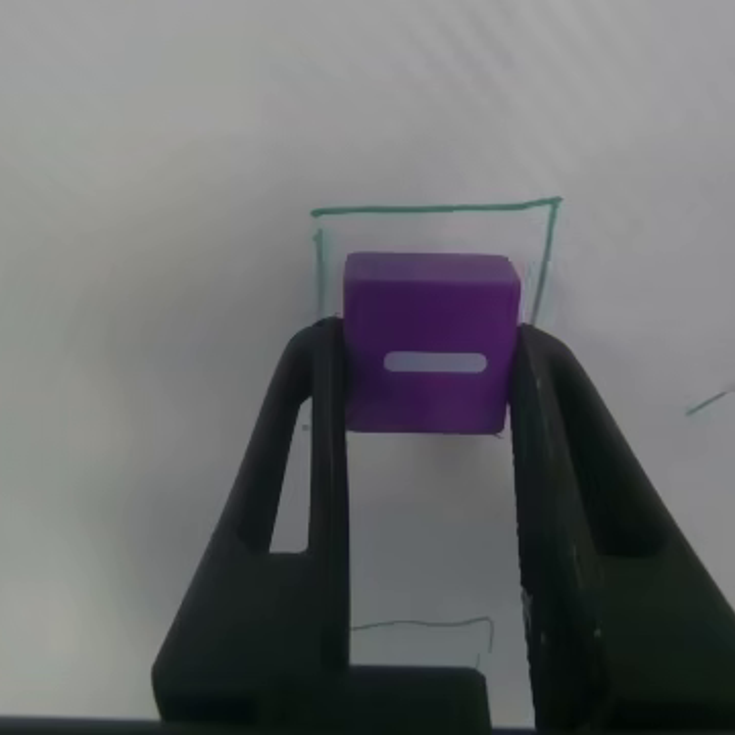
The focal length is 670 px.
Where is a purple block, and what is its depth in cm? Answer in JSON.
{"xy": [429, 323], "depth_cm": 11.1}
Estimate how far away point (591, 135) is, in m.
0.119
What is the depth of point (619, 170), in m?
0.122
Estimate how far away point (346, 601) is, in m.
0.075
